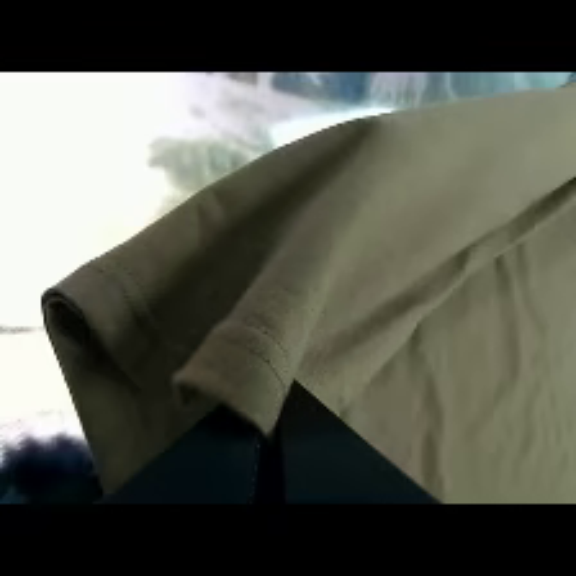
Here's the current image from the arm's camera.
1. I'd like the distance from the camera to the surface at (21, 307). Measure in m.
0.216 metres
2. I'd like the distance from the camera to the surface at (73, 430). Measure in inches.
8.8 inches
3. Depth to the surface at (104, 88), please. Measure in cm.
24.2 centimetres
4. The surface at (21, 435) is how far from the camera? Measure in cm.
21.3 centimetres
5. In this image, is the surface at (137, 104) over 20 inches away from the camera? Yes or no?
no
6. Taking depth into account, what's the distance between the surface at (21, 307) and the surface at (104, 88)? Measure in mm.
92 millimetres
